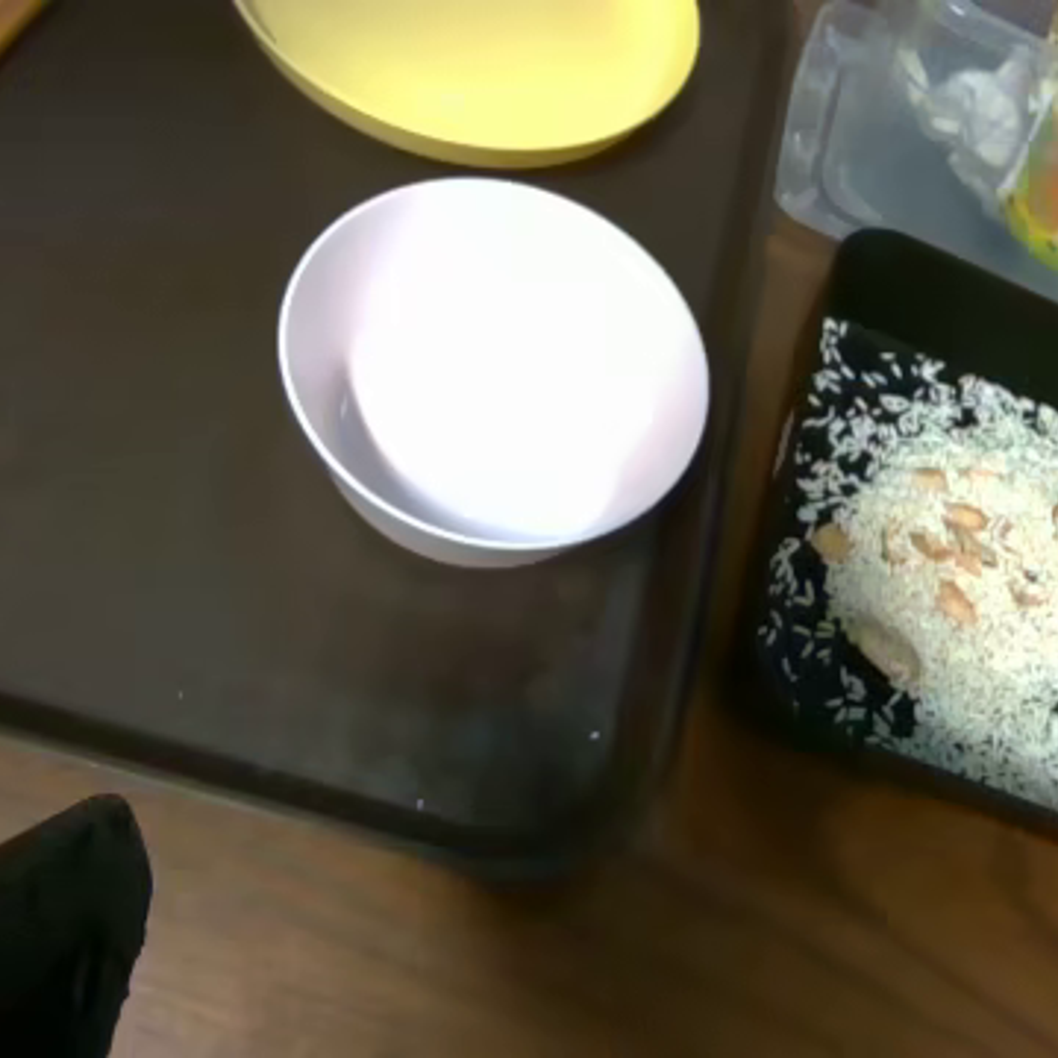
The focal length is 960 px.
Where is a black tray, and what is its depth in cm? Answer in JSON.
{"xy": [909, 292], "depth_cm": 35.7}
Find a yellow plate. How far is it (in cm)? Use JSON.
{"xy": [492, 83], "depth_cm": 36.5}
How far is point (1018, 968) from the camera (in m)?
0.29
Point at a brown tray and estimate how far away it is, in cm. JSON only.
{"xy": [7, 515], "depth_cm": 25.8}
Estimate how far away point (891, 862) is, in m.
0.29
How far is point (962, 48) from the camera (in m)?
0.38
